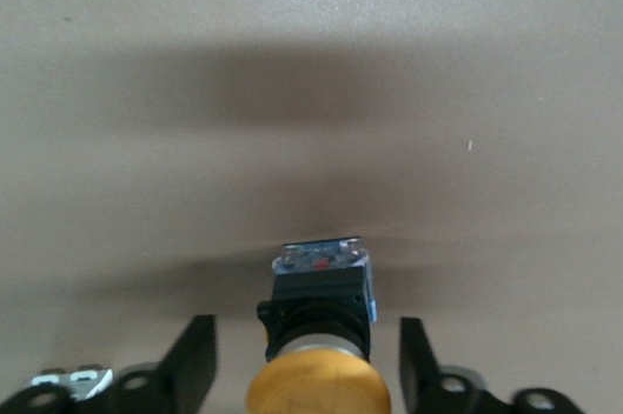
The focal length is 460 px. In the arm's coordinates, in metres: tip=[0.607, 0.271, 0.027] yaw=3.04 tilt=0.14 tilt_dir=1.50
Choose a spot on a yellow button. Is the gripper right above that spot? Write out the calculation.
Yellow button: at (319, 402)
Going straight down, the gripper lands at: (310, 340)
Gap right in the picture ≈ 0.005 m
Gap up in the picture ≈ 0.014 m, ignoring height (the point only appears below the landing spot because of the viewpoint)
Picture right, in the arm's axes = (cos(yaw), sin(yaw)) = (cos(3.04), sin(3.04)) = (-0.995, 0.101)
Picture up, in the arm's axes = (-sin(yaw), cos(yaw)) = (-0.101, -0.995)
Move = gap right × picture right + gap up × picture up = 0.005 × (-0.995, 0.101) + 0.014 × (-0.101, -0.995) = (-0.006, -0.013) m
Goal = tip + move = (0.607, 0.271) + (-0.006, -0.013) = (0.601, 0.258) m
Length of the move = √((-0.006)² + (-0.013)²) = 0.014 m
Lined up (within 0.02 m)? 0.014 < 0.02, so yes
